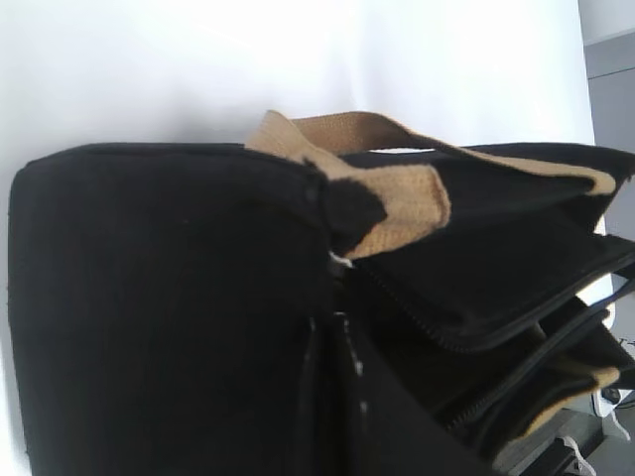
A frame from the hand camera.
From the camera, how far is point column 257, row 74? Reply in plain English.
The image puts point column 257, row 74 at a depth of 34.4 centimeters.

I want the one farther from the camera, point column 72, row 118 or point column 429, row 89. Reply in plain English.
Between point column 72, row 118 and point column 429, row 89, the more distant from the lens is point column 429, row 89.

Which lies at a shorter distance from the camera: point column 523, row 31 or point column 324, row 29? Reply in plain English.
Between point column 523, row 31 and point column 324, row 29, the one closer to the camera is point column 324, row 29.

